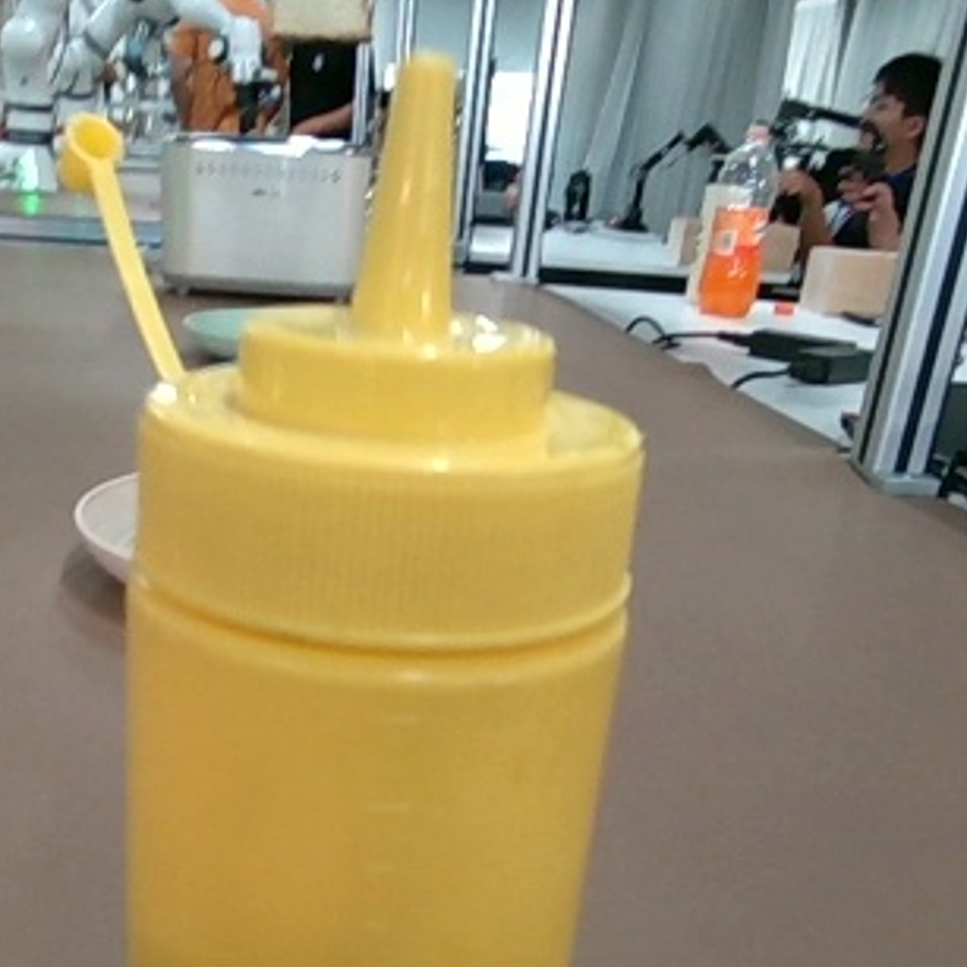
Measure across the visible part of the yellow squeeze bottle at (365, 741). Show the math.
Actual size ≈ 5.9 cm
Endpoints: (131, 723), (599, 760)
Apparent size = √((599 - 131)² + (760 - 723)²) = 469 px
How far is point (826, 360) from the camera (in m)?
1.23
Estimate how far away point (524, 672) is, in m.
0.14
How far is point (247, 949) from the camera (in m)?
0.15
